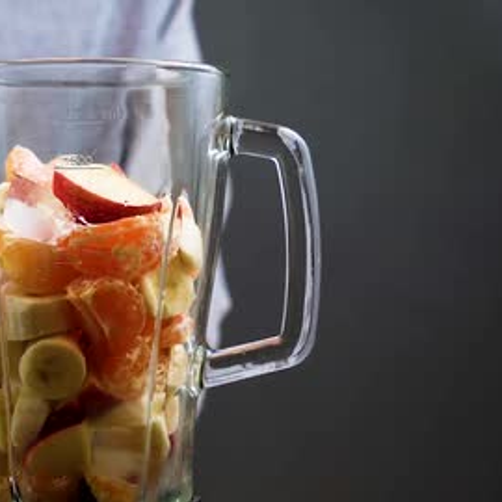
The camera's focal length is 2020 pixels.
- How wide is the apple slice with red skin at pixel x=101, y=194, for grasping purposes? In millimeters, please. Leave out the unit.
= 27
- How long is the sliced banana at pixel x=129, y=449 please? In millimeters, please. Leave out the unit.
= 39
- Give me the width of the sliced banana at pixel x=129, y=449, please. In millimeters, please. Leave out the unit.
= 27
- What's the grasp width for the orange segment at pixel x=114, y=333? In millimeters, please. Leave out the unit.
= 30
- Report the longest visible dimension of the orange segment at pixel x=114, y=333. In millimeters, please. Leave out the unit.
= 57
